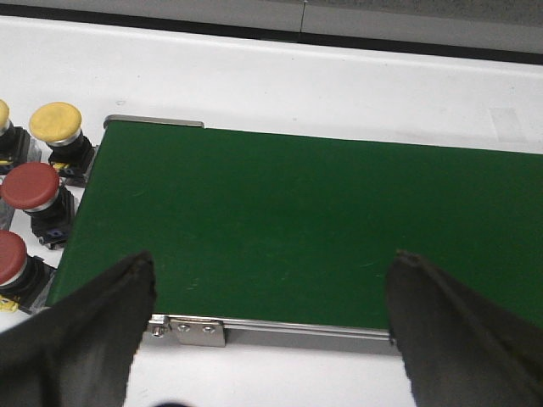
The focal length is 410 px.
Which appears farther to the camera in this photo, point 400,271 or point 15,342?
point 400,271

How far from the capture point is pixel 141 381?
30.0cm

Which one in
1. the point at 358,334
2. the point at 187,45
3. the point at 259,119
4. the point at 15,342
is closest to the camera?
the point at 15,342

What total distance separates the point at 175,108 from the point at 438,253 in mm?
287

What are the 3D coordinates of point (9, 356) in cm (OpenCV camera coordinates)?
(-3.8, 2.5, 6.1)

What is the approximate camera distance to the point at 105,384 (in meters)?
0.09

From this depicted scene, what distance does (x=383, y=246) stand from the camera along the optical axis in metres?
0.29

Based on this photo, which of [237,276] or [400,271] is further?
[237,276]

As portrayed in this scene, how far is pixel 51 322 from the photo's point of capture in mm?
72

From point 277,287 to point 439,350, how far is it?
186mm

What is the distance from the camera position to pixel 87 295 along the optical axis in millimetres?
82

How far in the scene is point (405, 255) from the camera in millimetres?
104

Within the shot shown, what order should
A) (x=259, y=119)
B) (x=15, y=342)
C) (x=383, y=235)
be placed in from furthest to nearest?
(x=259, y=119), (x=383, y=235), (x=15, y=342)

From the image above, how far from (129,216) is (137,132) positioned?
73 millimetres

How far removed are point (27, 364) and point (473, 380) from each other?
0.07 m

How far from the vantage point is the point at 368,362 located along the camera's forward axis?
0.31 m

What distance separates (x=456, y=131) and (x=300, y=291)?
272 millimetres

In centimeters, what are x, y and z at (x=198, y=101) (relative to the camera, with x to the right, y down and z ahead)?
(-7.8, -8.8, 43.8)

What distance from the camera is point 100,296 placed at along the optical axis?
0.08 m

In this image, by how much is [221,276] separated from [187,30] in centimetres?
33.7

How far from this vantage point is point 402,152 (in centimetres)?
33.1

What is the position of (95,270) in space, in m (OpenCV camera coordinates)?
(-0.114, 0.055, 0.271)

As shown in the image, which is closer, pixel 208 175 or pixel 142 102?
pixel 208 175
